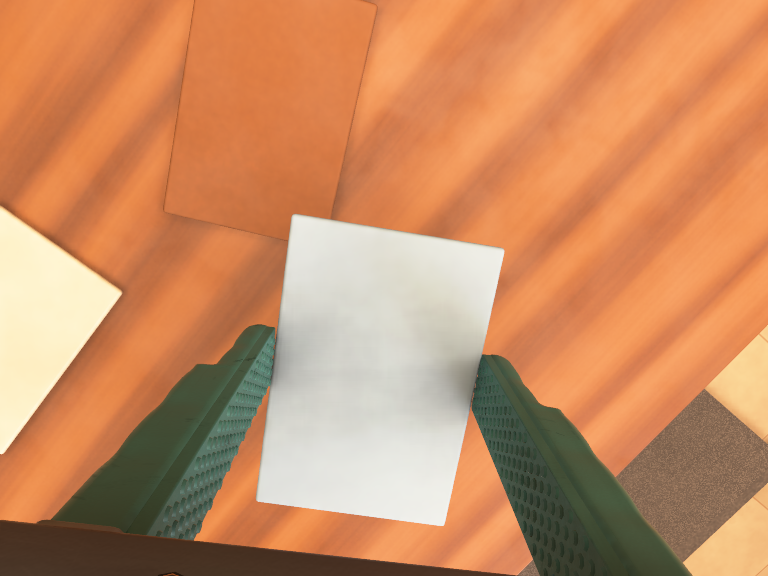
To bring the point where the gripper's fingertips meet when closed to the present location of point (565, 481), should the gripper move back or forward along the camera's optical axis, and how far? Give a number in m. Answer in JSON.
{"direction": "back", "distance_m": 0.085}

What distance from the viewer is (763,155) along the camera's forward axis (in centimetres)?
29.7

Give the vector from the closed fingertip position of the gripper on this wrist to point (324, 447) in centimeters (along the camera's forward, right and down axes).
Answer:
(0.4, -2.1, 3.2)

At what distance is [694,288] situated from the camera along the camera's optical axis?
1.029 feet

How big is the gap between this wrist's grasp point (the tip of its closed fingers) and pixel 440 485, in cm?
5.7

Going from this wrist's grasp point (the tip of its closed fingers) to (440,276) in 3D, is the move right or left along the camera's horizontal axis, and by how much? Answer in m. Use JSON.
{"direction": "right", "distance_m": 0.024}

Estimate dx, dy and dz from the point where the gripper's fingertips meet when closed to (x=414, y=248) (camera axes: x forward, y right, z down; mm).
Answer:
(-14, 15, -46)

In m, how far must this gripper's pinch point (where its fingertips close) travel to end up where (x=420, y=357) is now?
0.019

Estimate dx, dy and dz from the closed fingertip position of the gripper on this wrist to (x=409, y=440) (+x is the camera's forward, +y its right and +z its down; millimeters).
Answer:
(4, 14, 30)

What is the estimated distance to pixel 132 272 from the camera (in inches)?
11.56

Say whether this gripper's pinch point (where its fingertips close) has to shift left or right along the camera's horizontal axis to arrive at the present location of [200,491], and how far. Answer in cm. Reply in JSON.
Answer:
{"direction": "left", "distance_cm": 3.8}

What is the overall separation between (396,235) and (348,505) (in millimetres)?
114

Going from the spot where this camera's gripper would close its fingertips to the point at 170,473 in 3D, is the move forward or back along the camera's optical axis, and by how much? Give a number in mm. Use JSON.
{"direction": "back", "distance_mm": 103}

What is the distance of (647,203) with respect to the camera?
300mm

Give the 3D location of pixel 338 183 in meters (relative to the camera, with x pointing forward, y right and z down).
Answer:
(0.285, -0.025, -0.057)

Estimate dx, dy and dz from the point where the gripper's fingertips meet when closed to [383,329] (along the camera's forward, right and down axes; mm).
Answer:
(-7, 3, -16)

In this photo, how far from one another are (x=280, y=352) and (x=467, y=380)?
7.4cm

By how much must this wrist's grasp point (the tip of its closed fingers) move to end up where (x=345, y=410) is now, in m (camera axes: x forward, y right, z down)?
(0.000, -0.012, 0.017)

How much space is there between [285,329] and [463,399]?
0.075 m

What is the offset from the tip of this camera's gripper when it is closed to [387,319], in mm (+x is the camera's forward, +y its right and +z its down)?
(-8, 5, -20)
